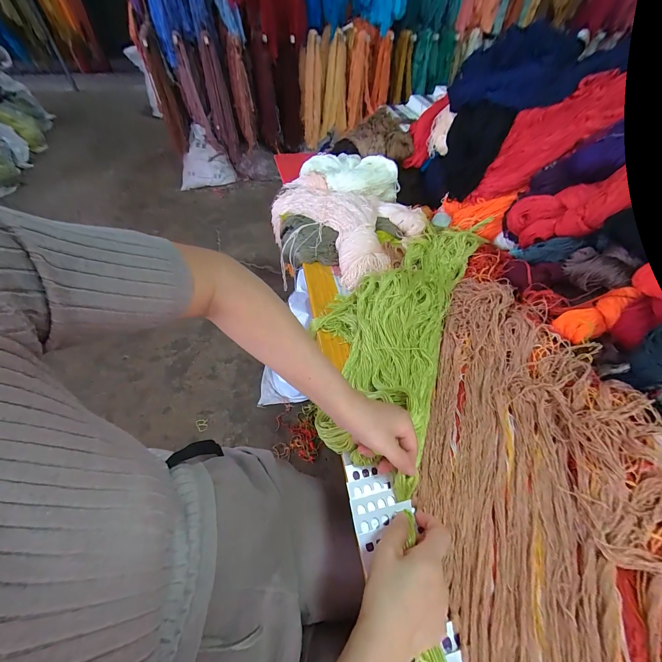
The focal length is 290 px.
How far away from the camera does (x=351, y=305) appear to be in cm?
56.7

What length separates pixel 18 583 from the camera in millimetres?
148

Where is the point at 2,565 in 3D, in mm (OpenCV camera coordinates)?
(-165, 118, 145)

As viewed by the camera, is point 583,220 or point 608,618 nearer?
point 608,618

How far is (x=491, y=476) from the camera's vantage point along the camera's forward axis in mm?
366

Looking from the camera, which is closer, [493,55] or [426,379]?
[426,379]

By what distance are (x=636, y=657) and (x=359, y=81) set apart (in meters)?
2.958

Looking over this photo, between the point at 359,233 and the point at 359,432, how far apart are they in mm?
444

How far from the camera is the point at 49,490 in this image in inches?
6.72

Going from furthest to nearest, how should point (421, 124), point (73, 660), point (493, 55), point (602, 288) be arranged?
point (421, 124) > point (493, 55) > point (602, 288) > point (73, 660)

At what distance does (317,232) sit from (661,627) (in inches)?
29.79

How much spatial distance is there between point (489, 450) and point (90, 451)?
427mm

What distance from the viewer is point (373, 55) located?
2050 millimetres

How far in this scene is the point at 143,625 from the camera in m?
0.205

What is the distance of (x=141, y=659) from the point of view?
199mm

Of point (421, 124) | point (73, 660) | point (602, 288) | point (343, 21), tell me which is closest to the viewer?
point (73, 660)

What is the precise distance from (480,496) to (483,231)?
523mm

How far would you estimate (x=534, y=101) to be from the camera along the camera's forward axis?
548 mm

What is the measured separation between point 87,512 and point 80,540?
0.015 m

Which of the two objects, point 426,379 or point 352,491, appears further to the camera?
point 426,379

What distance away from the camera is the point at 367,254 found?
1.987 feet

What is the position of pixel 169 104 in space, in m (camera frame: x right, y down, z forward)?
(-1.149, -1.610, 2.045)

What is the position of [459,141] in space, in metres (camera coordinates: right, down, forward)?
(0.297, -0.437, 0.664)
